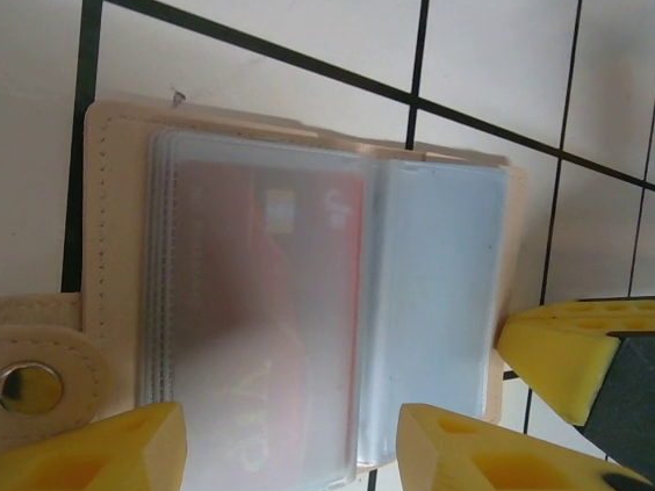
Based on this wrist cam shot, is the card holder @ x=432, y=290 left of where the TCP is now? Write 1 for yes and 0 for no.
0
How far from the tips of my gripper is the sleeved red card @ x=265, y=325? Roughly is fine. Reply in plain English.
approx 3 centimetres
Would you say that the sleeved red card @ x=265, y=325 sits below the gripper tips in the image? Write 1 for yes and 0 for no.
0
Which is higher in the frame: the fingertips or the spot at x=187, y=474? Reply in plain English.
In the frame, the fingertips appear higher than the spot at x=187, y=474.
